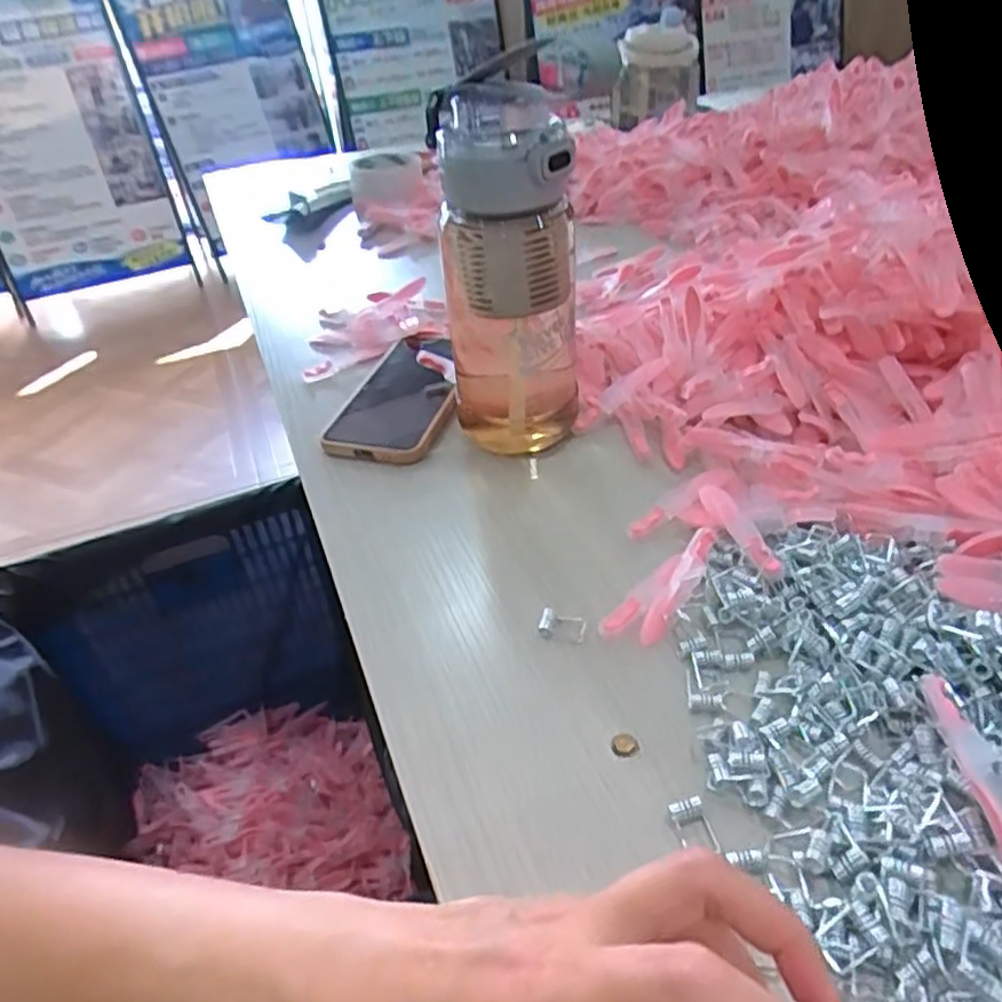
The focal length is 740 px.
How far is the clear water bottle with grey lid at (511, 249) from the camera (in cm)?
45.8
